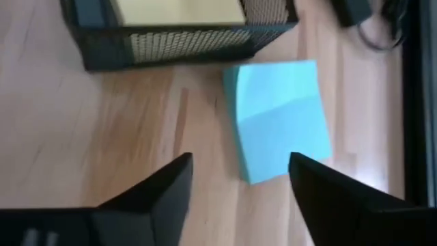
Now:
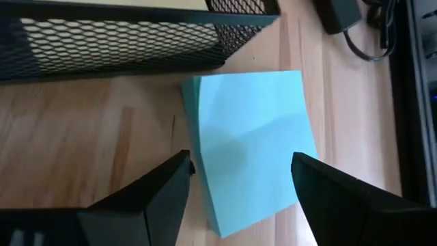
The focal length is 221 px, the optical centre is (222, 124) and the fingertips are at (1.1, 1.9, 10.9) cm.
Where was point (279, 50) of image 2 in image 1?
[298, 42]
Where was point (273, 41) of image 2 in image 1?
[293, 34]
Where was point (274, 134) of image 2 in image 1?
[293, 112]
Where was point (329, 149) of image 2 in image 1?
[338, 122]
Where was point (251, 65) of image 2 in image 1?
[275, 55]
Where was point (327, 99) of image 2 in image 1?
[339, 84]
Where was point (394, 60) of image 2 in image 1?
[407, 50]
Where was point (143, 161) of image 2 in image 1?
[196, 127]
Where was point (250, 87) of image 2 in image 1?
[274, 73]
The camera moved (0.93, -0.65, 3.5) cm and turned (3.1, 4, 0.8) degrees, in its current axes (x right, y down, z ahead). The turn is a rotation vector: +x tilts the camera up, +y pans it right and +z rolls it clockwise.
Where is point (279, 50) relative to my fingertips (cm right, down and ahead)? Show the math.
Match in image 1: (298, 42)
Lens distortion: small
Corrected for the turn = (298, 42) rotated by (-3.1, -4, -0.8) degrees = (279, 56)
Shift in y = 56 - 50 = 6 px, too small to triangulate
Depth: about 14.0 cm
Right of the camera = (x - centre x) * depth / focal length = (279 - 222) * 14.0 / 221 = 3.6 cm
Down from the camera = (y - centre y) * depth / focal length = (50 - 124) * 14.0 / 221 = -4.7 cm
From the fingertips = (right, down, depth) - fingertips = (3.6, -4.7, 14.0) - (1.1, 1.9, 10.9) = (2.5, -6.6, 3.1) cm
Would the fingertips close on that exact spot? no
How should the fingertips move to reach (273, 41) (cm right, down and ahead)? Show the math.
Match in image 1: (293, 34)
Lens distortion: small
Corrected for the turn = (293, 34) rotated by (-3.1, -4, -0.8) degrees = (274, 48)
Shift in y = 48 - 41 = 7 px, too small to triangulate
Depth: about 13.8 cm
Right of the camera = (x - centre x) * depth / focal length = (273 - 222) * 13.8 / 221 = 3.2 cm
Down from the camera = (y - centre y) * depth / focal length = (41 - 124) * 13.8 / 221 = -5.2 cm
From the fingertips = (right, down, depth) - fingertips = (3.2, -5.2, 13.8) - (1.1, 1.9, 10.9) = (2.1, -7.1, 2.9) cm
Would the fingertips close on that exact spot? no
